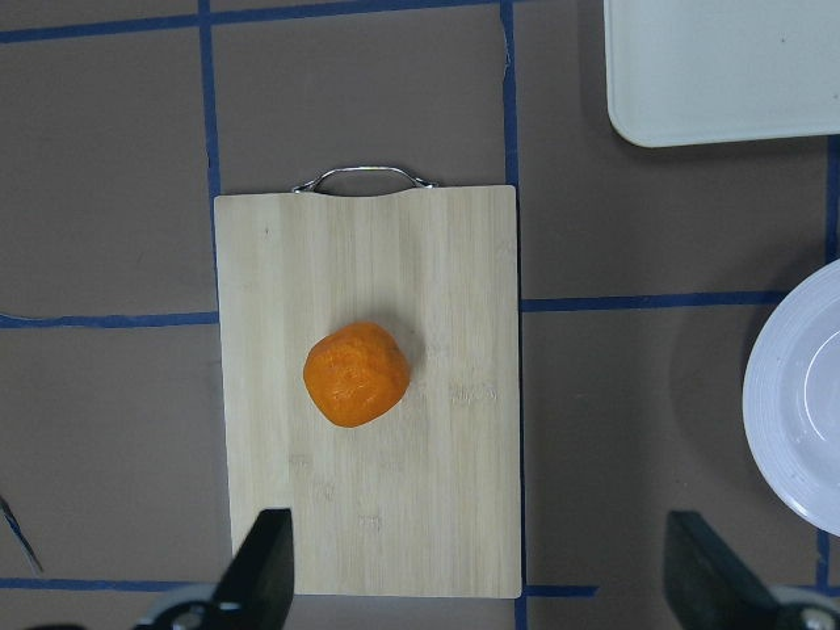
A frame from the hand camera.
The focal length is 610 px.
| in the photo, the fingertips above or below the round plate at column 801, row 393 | below |
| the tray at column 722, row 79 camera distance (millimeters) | 457 |
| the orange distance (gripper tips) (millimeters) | 271 |
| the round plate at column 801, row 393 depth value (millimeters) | 461 |
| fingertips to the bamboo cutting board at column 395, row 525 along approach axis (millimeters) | 327 |
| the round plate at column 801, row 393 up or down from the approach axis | down |
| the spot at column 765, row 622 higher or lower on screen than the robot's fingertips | lower |
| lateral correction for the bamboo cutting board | left |
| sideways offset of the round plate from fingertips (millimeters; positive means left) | -272 |
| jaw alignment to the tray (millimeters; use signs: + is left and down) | (-210, -202) |
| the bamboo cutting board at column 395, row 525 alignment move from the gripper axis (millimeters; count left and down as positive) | (38, 152) |
